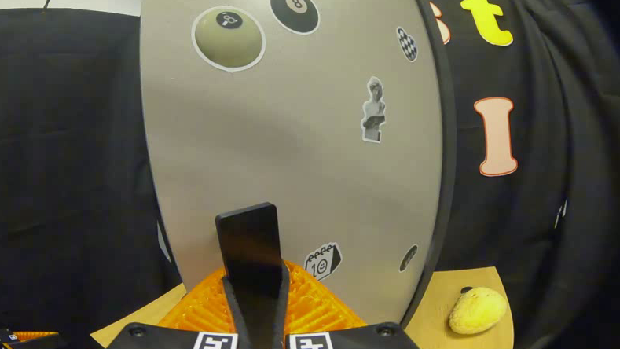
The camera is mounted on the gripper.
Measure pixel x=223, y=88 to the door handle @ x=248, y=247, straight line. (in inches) 3.6
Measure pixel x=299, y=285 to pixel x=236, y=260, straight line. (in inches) 1.3
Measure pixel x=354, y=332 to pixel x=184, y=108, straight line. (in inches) 5.0
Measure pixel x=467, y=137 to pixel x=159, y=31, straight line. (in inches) 35.0
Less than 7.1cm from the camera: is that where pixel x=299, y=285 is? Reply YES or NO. NO
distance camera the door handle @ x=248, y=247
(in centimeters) 11.4
